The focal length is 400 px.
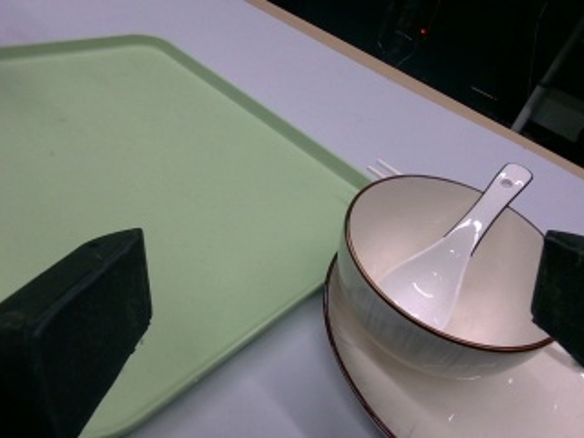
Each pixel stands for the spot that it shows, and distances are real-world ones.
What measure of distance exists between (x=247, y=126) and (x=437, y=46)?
5.197 ft

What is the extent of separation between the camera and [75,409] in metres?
0.063

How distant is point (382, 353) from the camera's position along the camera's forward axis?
0.640 ft

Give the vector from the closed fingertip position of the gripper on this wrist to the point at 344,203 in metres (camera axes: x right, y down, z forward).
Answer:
(0.029, -0.019, 0.202)

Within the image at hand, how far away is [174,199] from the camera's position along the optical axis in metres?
0.285

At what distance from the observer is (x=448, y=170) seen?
38.6 centimetres

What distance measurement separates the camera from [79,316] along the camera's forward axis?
0.064 metres

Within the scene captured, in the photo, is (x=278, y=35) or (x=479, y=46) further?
(x=479, y=46)

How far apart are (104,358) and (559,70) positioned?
5.728ft

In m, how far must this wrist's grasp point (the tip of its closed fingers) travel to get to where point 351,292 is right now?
0.082

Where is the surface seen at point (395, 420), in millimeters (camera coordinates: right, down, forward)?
(46, 91, 176)

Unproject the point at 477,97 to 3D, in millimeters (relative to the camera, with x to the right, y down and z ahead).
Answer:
(801, -525, 1681)

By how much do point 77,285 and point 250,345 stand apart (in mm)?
162

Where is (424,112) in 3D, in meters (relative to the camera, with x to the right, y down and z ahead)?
(0.162, -0.130, 0.479)

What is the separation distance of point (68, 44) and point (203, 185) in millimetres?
254

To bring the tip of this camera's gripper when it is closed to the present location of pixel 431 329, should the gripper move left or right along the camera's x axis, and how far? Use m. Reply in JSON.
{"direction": "right", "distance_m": 0.043}

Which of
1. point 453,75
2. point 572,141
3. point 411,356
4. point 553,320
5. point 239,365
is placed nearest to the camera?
point 553,320

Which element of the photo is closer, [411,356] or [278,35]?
[411,356]

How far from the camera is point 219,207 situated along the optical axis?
0.946 ft

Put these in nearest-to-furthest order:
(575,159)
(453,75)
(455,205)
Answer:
(455,205) → (575,159) → (453,75)

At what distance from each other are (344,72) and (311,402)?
0.442 m

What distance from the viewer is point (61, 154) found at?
0.983 feet

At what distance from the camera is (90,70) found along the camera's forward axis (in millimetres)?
402

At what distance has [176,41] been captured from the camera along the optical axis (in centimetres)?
49.8

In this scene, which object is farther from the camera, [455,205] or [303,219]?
[303,219]

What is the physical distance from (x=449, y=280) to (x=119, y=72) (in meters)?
0.377

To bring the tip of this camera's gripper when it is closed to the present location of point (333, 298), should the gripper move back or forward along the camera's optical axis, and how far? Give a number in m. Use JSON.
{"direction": "forward", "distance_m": 0.099}
